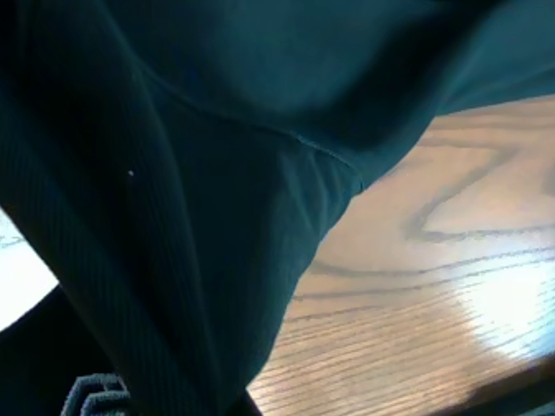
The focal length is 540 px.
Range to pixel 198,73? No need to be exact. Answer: around 11 in
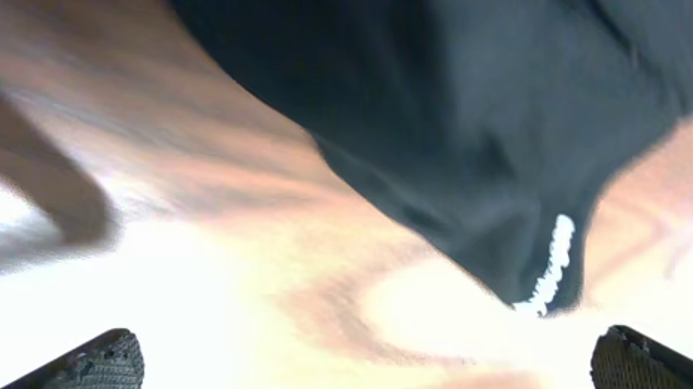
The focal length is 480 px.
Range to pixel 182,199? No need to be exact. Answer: around 5 in
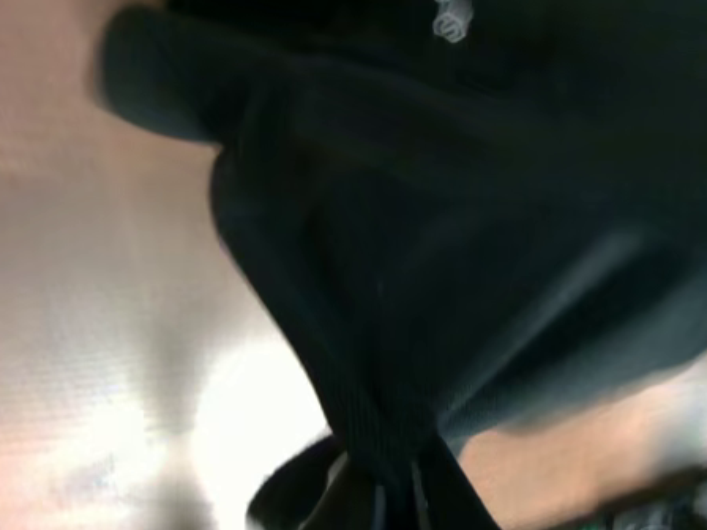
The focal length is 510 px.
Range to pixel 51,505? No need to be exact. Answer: around 14 in
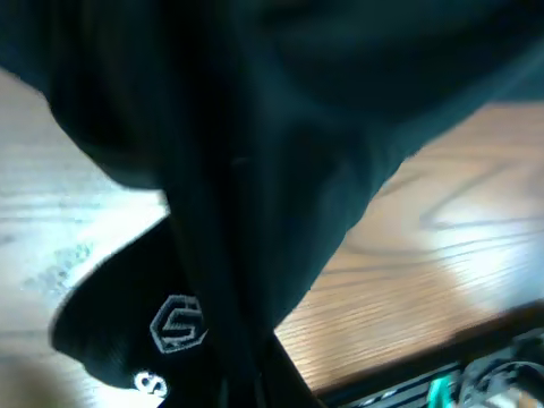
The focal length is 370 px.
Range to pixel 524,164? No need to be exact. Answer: around 15 in
